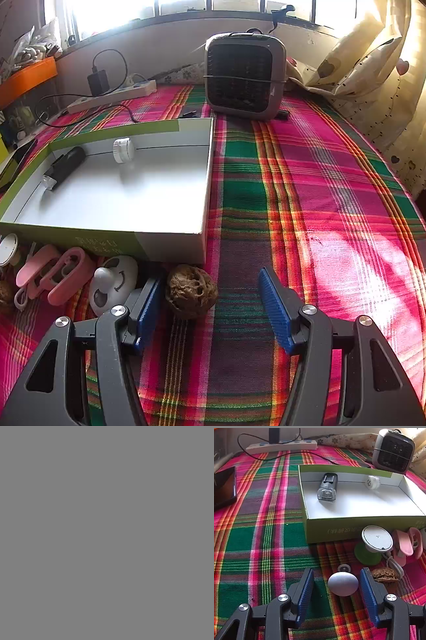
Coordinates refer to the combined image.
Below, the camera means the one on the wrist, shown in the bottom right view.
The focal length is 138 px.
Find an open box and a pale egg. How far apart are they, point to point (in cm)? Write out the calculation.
Open box: at (314, 531), depth ≈ 13.4 cm
Pale egg: at (343, 583), depth ≈ 10.5 cm
Gap in the image plane ≈ 5.0 cm
Depth gap = 13.4 - 10.5 = 2.9 cm
Straight-line distance = √(gap in the image plane² + depth gap²) = √(5.0² + 2.9²) = 5.8 cm
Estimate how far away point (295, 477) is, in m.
0.243
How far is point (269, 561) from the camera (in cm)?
12.7
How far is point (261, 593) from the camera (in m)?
0.105
